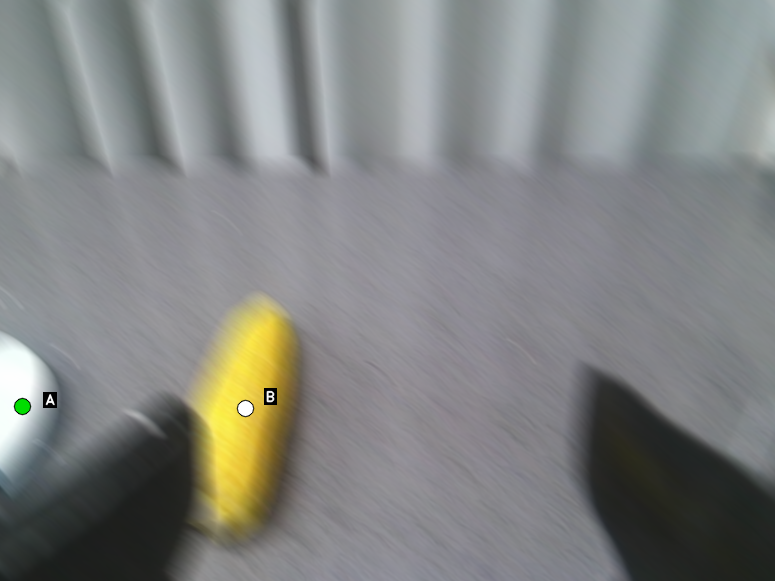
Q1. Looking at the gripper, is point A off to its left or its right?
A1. Left

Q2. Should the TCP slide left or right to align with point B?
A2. Left

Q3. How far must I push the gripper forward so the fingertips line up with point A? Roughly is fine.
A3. 23 centimeters

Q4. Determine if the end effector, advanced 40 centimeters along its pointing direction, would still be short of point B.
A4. Nope

